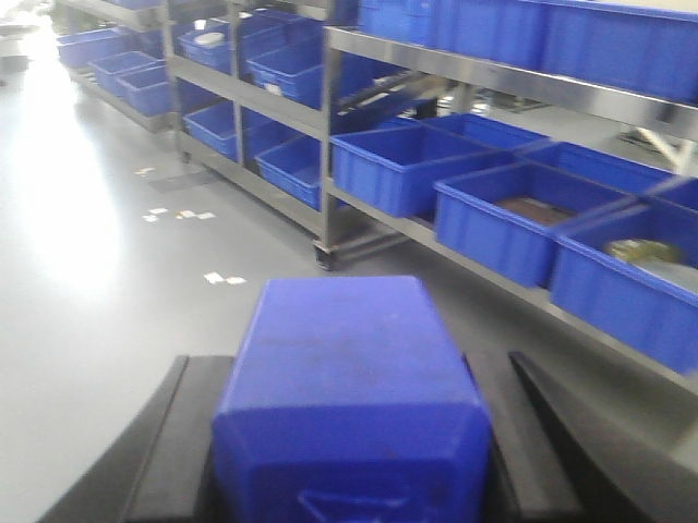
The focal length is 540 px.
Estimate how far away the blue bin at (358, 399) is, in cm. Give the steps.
True span ≈ 4.0 cm
Opposite edges: (221, 399), (481, 399)
Apparent span = 481 - 221 = 260 px
Distance from the camera = focal length · true span / apparent span = 540 · 4.0 / 260 = 8.3 cm
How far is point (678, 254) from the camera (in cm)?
138.5
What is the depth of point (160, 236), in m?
2.293
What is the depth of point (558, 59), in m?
1.243
